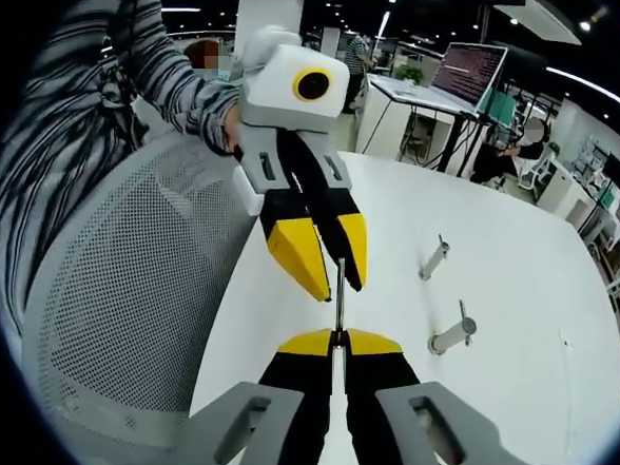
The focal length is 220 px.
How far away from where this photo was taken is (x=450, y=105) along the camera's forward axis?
0.421 meters

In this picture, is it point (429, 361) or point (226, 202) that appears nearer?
point (429, 361)

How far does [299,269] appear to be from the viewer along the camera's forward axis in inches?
4.63

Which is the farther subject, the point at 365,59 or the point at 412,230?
the point at 365,59

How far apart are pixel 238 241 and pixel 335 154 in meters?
0.213

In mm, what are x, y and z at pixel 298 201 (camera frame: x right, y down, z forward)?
(-6, -18, 129)

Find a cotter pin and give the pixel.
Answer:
[340, 294]

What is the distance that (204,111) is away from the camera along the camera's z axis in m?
0.191

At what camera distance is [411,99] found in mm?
422

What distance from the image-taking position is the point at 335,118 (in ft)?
0.536

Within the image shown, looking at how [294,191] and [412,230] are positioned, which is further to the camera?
[412,230]

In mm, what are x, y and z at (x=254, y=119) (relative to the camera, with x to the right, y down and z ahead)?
(-40, -79, 141)

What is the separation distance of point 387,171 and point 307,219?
40.4 centimetres

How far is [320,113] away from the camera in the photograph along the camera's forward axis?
0.154m

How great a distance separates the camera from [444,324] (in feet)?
0.739

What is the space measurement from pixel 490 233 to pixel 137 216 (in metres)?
0.574

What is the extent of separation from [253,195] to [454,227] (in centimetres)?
37.7

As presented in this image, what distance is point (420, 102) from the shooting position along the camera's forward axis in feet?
1.382
